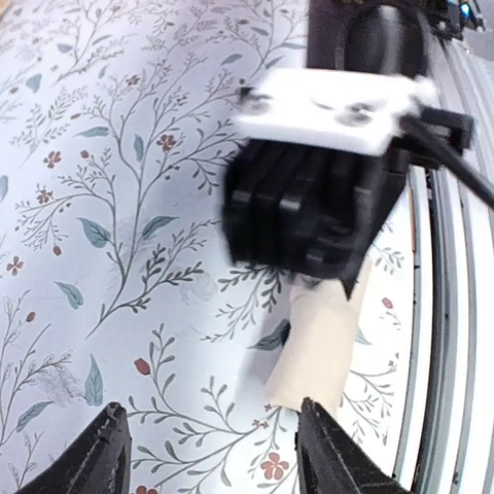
| measured fingertip distance to the beige cloth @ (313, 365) | 7.7cm |
